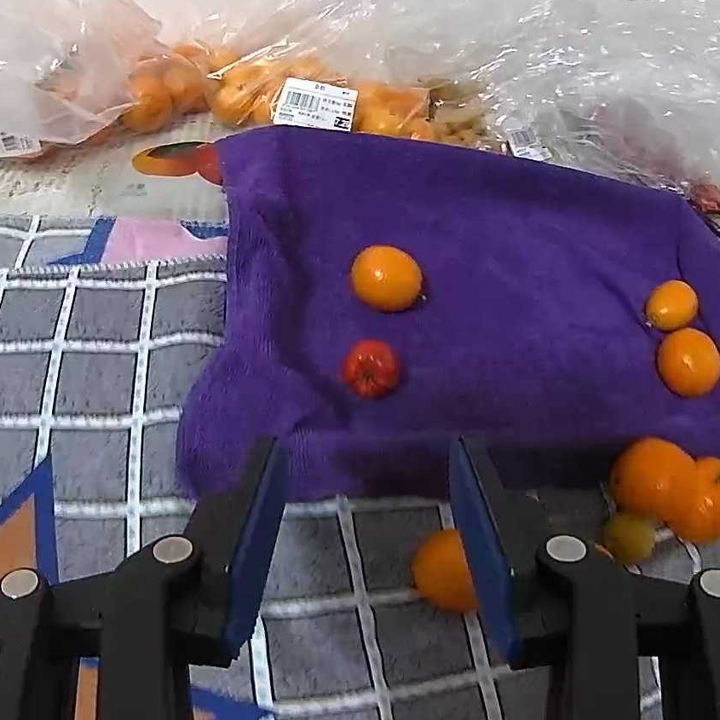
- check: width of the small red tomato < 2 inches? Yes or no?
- yes
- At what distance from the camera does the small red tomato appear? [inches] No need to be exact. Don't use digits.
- nine inches
